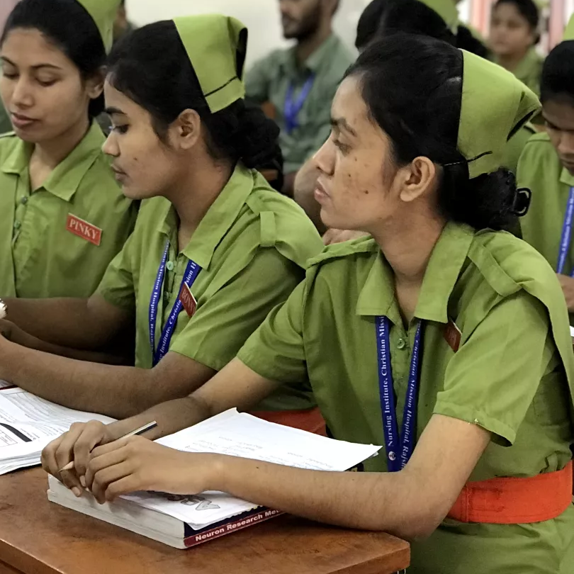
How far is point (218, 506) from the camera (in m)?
1.19
